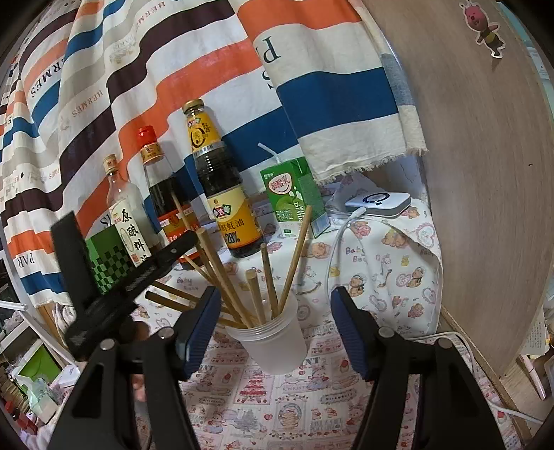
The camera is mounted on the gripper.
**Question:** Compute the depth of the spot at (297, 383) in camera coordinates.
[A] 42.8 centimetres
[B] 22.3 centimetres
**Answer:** [B] 22.3 centimetres

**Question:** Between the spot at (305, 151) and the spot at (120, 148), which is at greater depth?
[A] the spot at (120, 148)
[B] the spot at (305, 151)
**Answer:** [A] the spot at (120, 148)

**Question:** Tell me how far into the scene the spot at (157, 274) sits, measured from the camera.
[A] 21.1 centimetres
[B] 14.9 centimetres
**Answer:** [B] 14.9 centimetres

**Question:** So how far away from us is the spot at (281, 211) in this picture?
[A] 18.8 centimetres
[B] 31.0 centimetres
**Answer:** [B] 31.0 centimetres

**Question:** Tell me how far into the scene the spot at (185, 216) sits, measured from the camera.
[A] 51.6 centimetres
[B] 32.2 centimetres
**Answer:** [B] 32.2 centimetres

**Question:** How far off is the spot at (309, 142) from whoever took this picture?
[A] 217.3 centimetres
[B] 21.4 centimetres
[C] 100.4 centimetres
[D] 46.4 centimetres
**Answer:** [B] 21.4 centimetres

